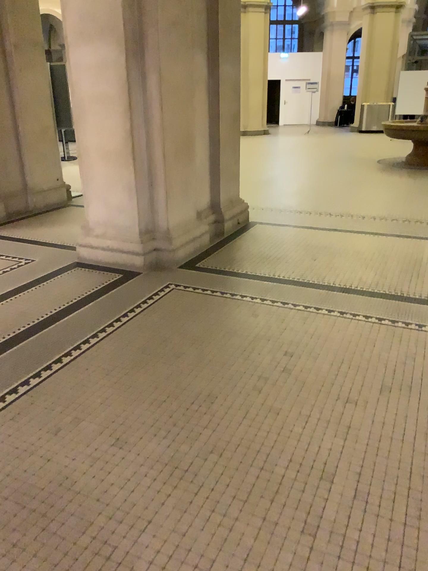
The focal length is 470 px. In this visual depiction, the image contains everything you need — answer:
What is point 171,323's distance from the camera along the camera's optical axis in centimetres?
306

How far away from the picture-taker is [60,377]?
2490 millimetres

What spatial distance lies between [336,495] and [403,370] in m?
1.00

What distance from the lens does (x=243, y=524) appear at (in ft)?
5.29

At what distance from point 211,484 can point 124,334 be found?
134 cm

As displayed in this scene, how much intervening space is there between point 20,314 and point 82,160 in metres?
1.53

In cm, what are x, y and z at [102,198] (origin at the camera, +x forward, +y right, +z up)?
(404, -94, 69)

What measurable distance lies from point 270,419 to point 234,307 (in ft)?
4.02

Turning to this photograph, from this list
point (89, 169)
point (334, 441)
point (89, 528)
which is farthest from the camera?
point (89, 169)

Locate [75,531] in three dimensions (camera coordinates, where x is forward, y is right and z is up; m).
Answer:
(1.59, -0.46, -0.84)

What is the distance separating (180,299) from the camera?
3.43 metres

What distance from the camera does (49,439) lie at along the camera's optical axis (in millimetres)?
2023

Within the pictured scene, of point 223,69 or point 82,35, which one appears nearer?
point 82,35

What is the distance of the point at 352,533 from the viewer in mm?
1576

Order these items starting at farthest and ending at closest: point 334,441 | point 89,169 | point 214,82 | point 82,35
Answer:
1. point 214,82
2. point 89,169
3. point 82,35
4. point 334,441

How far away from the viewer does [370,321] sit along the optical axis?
9.97ft

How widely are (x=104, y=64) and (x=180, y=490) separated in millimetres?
3139

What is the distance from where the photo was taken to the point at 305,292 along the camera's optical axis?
3500 millimetres

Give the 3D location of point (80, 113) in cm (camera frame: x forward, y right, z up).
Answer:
(387, -109, 135)

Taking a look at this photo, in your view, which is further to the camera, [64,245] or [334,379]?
[64,245]

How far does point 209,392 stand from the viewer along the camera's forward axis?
2342 mm

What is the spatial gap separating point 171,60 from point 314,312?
2319 mm

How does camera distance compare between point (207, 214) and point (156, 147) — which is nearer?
point (156, 147)
